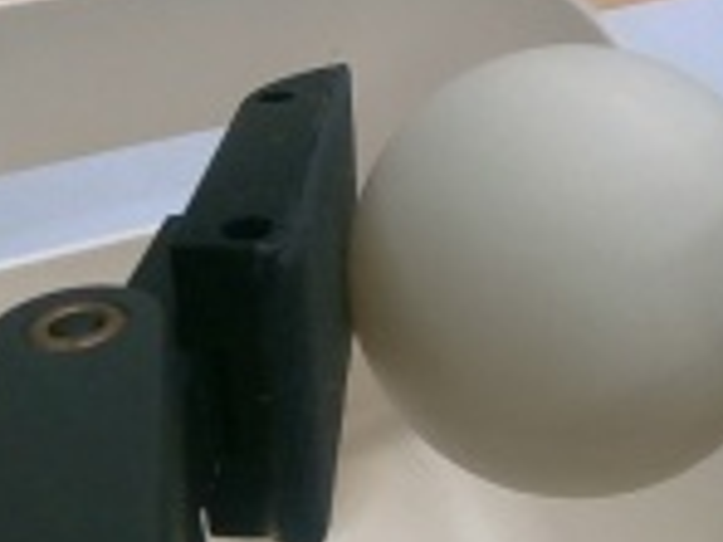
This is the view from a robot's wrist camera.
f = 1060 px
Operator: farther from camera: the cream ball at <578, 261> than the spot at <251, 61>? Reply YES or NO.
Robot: NO
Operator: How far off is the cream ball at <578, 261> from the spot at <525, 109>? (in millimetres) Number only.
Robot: 18
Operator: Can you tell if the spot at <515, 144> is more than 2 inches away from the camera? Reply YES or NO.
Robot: YES
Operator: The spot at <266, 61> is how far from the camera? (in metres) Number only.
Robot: 0.204
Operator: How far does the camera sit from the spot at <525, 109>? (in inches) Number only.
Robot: 4.1
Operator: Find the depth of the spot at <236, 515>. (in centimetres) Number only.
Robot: 9.2
